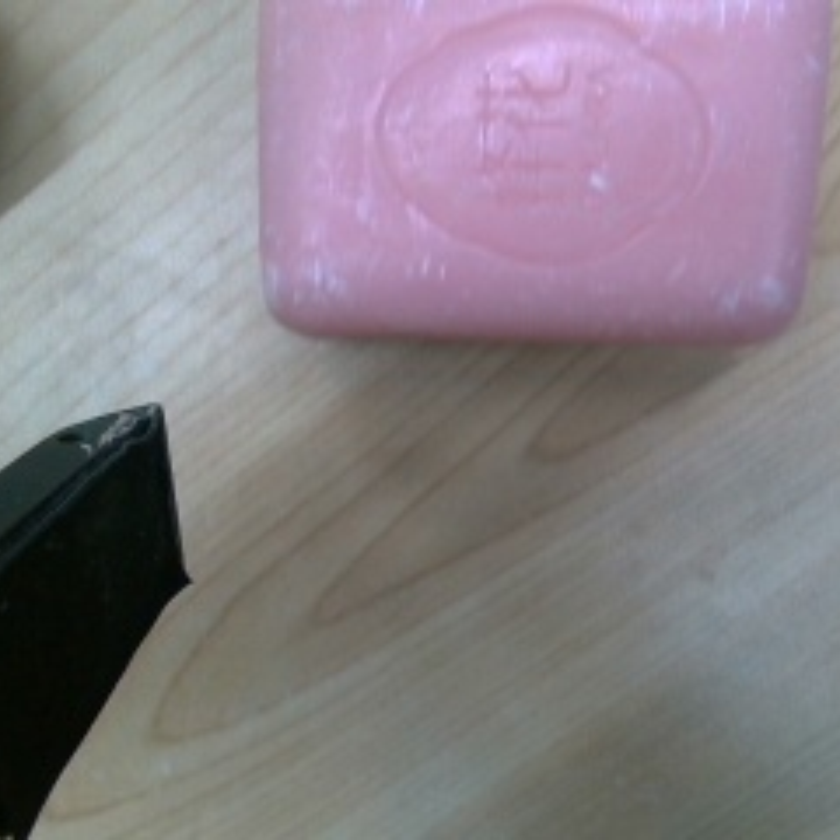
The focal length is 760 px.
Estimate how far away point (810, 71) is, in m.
0.096
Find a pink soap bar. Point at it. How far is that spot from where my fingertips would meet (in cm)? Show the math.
Where the fingertips would meet: pixel (540, 433), depth ≈ 11.2 cm
Pink soap bar: pixel (537, 162), depth ≈ 9.6 cm
Forward = object depth − fingertip depth = 9.6 − 11.2 = -1.6 cm
Right of the fingertips ≈ -0.2 cm
Down from the fingertips ≈ -3.5 cm
Total distance = √(forward² + right² + down²) = √((-1.6)² + (-0.2)² + (-3.5)²) = 3.9 cm
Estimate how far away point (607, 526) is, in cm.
13.6
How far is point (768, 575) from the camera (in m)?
0.137
